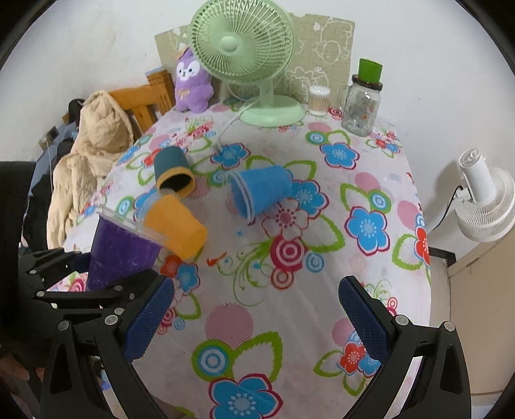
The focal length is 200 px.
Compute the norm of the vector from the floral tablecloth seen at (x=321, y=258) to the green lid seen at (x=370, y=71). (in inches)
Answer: It comes to 15.1 in.
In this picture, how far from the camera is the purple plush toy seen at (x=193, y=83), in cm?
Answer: Roughly 43.8 cm from the viewpoint.
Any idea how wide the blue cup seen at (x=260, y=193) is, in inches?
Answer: Maybe 2.4 in.
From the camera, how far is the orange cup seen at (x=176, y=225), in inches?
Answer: That's 9.0 in.
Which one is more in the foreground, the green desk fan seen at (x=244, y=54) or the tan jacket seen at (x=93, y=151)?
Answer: The green desk fan is nearer the lens.
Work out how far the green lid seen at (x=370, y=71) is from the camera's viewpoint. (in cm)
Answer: 26.6 cm or so.
